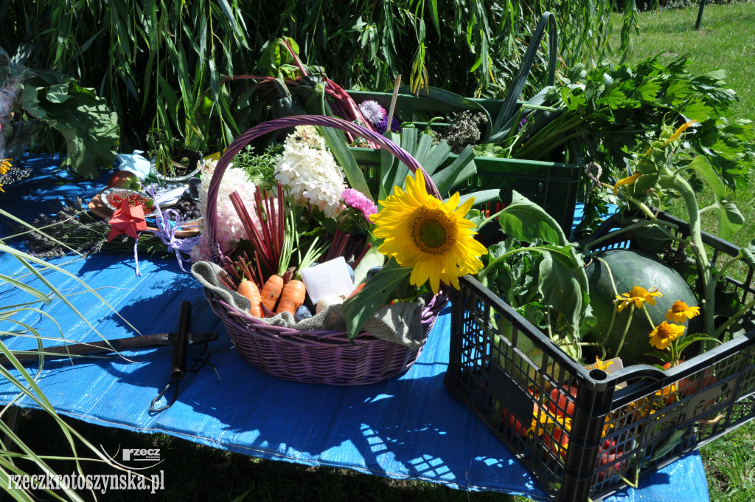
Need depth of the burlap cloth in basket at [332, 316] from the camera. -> about 50.3 inches
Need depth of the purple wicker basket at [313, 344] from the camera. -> about 50.5 inches
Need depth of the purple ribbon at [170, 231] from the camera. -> about 68.9 inches
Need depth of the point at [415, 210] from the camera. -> about 46.1 inches
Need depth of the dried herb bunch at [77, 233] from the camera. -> about 71.1 inches
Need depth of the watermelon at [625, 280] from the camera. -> about 52.5 inches
